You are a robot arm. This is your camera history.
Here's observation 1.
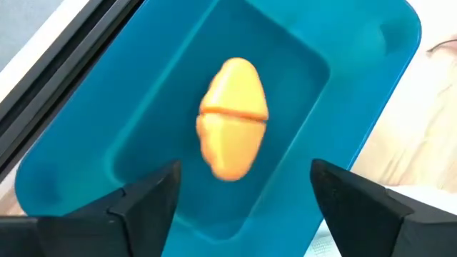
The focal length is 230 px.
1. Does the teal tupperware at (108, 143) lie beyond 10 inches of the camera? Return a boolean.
false
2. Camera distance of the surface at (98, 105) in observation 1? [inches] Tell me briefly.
Looks like 5 inches.
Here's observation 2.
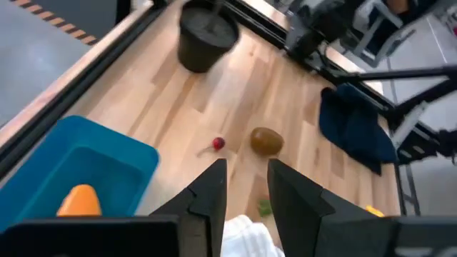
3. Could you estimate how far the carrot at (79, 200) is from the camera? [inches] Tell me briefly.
Somewhere near 10 inches.
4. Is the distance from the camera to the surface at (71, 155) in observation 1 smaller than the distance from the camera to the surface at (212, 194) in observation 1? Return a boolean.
true
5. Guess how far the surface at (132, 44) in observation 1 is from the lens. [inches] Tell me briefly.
Approximately 4 inches.
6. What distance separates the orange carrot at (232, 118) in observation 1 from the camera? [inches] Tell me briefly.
Looks like 5 inches.
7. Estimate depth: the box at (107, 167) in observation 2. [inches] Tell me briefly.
Looks like 13 inches.
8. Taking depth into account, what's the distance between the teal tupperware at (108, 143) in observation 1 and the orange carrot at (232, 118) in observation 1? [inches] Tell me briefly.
I'd say 3 inches.
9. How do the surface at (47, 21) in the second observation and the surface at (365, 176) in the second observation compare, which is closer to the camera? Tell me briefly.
Looks like the surface at (365, 176) in the second observation.
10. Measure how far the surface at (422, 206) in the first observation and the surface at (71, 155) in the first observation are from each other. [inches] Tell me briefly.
Close to 6 inches.
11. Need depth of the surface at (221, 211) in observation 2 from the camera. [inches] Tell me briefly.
Approximately 3 inches.
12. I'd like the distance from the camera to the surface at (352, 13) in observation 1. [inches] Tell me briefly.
It's about 6 inches away.
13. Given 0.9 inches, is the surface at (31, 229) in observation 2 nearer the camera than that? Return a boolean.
false
